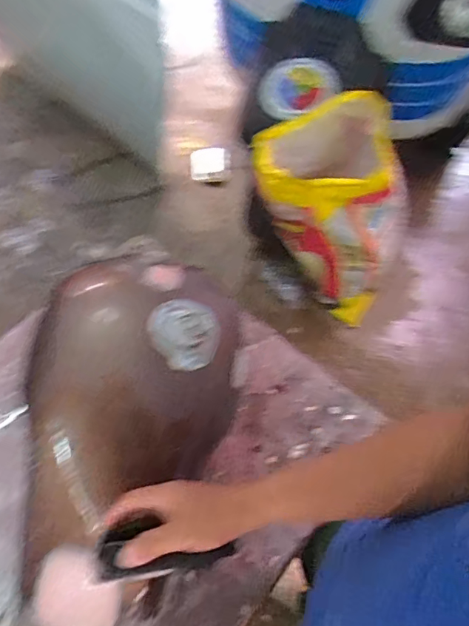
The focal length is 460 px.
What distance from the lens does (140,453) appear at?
0.587m

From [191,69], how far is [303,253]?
109.6cm

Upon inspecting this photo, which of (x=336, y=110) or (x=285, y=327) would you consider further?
(x=285, y=327)

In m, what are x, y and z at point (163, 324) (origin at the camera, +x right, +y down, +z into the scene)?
(-0.090, 0.014, 0.583)

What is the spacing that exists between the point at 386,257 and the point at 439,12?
78.9 centimetres

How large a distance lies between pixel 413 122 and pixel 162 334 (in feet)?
5.412

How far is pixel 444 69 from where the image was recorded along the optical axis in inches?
61.40

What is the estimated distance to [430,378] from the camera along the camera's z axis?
5.736 ft

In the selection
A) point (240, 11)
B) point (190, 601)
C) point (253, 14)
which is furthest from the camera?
point (253, 14)

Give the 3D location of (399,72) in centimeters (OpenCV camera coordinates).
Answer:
(58.0, -84.2, 162.6)

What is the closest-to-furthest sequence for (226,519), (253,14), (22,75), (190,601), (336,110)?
(226,519), (190,601), (336,110), (253,14), (22,75)

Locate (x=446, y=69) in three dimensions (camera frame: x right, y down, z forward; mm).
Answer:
(722, -831, 1580)

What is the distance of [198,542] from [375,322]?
143.9 cm

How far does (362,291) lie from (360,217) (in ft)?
1.370

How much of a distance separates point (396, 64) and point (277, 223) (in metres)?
0.751

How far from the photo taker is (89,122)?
1850 mm

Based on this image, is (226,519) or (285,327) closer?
(226,519)

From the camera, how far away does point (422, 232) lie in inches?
72.82

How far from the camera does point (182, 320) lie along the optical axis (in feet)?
1.874

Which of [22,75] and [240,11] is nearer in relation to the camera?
[240,11]

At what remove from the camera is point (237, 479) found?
2.349 feet

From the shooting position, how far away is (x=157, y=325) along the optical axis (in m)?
0.585

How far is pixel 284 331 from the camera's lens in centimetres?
177.7
